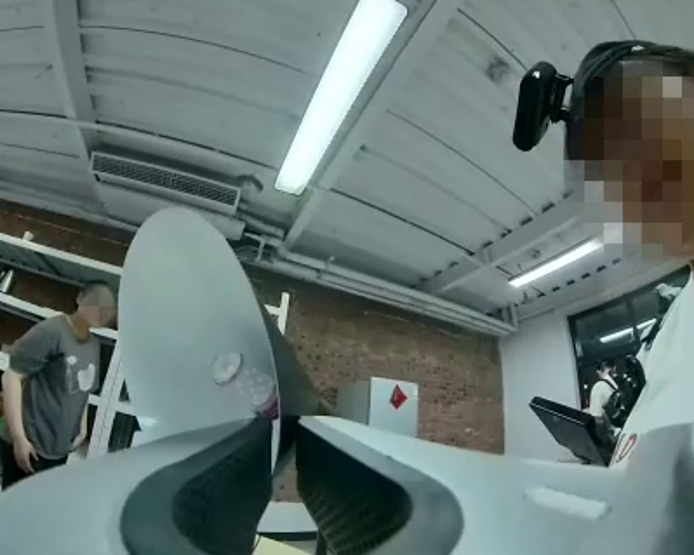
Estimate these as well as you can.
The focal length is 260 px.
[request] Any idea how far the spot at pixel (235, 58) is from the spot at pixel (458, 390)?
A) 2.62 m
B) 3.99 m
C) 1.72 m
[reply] B)
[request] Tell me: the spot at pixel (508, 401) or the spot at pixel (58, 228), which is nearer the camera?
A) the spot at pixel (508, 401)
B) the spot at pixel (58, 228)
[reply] B)
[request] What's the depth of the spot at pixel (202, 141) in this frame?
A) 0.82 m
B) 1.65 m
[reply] B)
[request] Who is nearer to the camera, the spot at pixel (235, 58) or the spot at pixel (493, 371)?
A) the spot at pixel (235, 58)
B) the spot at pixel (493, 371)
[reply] A)
